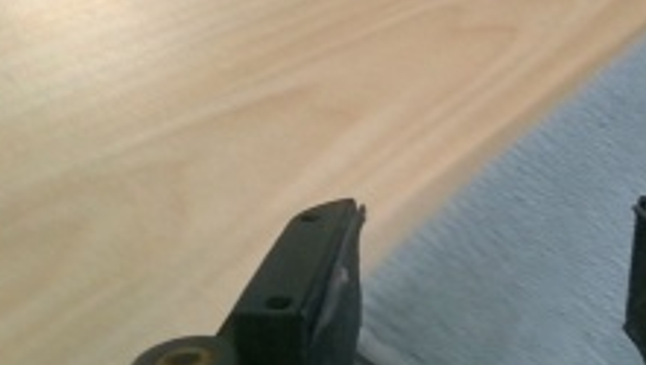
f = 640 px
Input: Straight-line distance, the surface at (141,138) to the surface at (372,194)?
A. 10 centimetres
B. 7 centimetres
C. 3 centimetres
D. 5 centimetres
Output: B.
Input: What is the distance between the camera and the surface at (211,229)?
A. 34 centimetres
B. 18 centimetres
C. 9 centimetres
D. 5 centimetres
Output: B.
Input: How far is the surface at (62,112) from the surface at (632,357)?
A. 11 centimetres
B. 17 centimetres
Output: B.
Input: How far off is the surface at (372,194) from whoever took this picture?
A. 19 centimetres
B. 4 centimetres
C. 7 centimetres
D. 12 centimetres
Output: A.
Input: How much distance separates the camera from the surface at (141,138)?
A. 92 centimetres
B. 42 centimetres
C. 19 centimetres
D. 199 centimetres
Output: C.
Input: Quick one: depth of the surface at (632,357)?
A. 15 centimetres
B. 9 centimetres
C. 27 centimetres
Output: A.
